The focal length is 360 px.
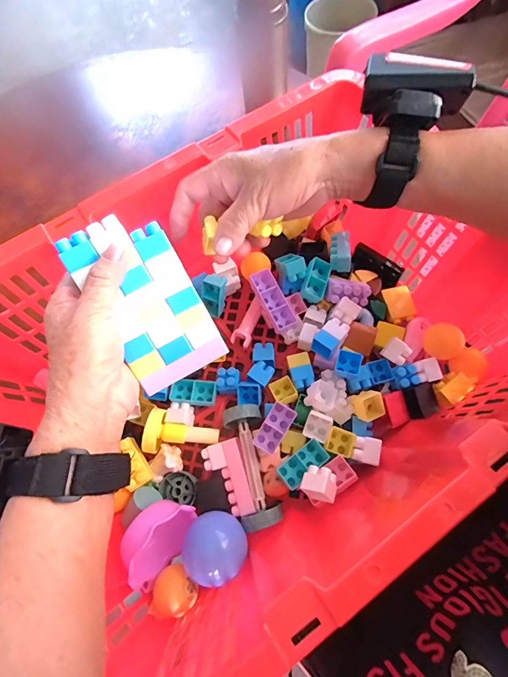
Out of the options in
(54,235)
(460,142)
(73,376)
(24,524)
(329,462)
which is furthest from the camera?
(329,462)

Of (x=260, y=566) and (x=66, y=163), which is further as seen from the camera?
(x=66, y=163)

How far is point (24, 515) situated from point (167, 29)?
187.4 centimetres

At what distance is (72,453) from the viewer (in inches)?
7.94

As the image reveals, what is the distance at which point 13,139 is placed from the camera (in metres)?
0.592

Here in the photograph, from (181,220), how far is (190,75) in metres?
0.477

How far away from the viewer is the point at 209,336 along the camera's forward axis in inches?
10.94

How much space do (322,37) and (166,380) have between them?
1.197 m

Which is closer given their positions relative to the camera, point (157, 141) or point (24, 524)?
point (24, 524)

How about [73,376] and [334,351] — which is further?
[334,351]

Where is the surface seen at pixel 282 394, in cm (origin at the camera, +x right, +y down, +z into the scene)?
(3.1, 6.1, 38.8)

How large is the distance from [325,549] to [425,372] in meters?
0.197

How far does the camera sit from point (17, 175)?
0.555 m

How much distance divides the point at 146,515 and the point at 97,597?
0.125m

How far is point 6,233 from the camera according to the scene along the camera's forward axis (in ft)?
1.689

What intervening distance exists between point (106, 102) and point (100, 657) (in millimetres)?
715

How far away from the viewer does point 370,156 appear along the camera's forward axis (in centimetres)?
25.0

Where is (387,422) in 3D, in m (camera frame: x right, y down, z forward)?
(0.132, 0.083, 0.353)

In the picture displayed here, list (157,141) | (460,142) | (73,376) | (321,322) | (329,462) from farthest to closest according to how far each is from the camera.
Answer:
1. (157,141)
2. (321,322)
3. (329,462)
4. (460,142)
5. (73,376)

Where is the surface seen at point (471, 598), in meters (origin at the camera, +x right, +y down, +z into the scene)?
(0.142, 0.170, 0.233)

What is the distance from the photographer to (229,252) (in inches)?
10.95

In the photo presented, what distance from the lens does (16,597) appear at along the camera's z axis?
17.0 centimetres

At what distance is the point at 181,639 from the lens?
10.33 inches
